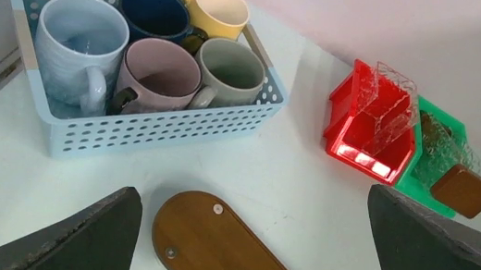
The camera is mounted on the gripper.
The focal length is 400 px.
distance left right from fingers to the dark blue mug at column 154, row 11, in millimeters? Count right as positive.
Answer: -133
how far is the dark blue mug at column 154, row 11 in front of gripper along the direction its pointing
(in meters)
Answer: 0.393
